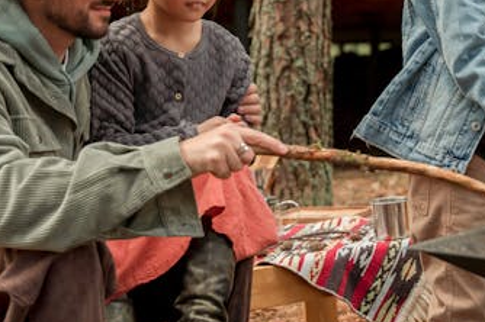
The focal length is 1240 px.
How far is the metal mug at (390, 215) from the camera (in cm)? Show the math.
Opposite edges: (391, 195), (391, 240)
True span ~ 13.8 cm
Span in pixels = 240 - 195 = 45 px
Distance from the camera = focal length * true span / span in pixels = 1240 * 13.8 / 45 = 380.3 cm
